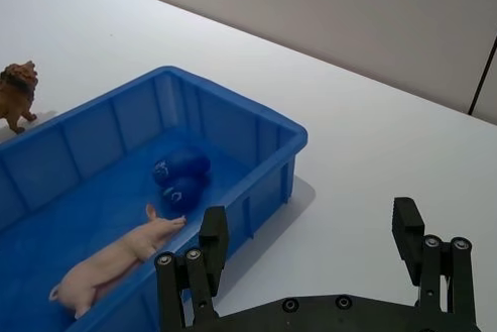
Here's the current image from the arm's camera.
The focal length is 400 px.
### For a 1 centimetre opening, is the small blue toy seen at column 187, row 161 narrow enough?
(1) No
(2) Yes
(1) No

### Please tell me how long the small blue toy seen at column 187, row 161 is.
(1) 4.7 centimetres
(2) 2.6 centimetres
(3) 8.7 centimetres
(1) 4.7 centimetres

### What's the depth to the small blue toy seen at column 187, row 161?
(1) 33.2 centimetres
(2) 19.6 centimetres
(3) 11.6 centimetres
(1) 33.2 centimetres

